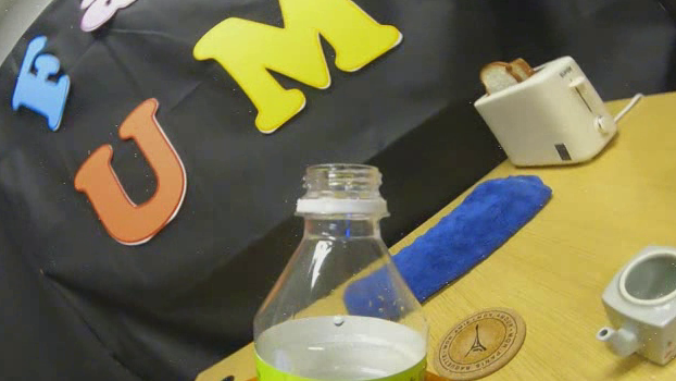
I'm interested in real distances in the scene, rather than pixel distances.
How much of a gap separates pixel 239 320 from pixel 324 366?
651mm

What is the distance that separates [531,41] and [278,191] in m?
0.61

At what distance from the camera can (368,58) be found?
58.6cm

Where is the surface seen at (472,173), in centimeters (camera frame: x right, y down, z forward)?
(25.3, -4.1, 61.8)

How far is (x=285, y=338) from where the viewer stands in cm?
9.2

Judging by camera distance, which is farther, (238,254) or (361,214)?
(238,254)

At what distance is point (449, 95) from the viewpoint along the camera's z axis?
0.59 meters

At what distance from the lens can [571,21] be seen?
0.48 meters

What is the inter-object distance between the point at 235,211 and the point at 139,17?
0.57m

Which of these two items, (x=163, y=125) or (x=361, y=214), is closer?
(x=361, y=214)

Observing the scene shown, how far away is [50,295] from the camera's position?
575 millimetres

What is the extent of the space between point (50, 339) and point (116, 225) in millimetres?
356

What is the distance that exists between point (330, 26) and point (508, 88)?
338 millimetres

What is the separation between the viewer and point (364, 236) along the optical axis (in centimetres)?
10.5

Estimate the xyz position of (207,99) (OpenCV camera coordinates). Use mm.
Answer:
(-249, -205, 613)

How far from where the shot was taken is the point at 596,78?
0.51m

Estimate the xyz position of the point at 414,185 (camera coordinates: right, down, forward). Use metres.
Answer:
(0.138, -0.012, 0.610)

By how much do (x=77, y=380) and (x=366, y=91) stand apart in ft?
3.02

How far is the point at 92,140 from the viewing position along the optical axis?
25.39 inches

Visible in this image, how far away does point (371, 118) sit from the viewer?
1.955 ft
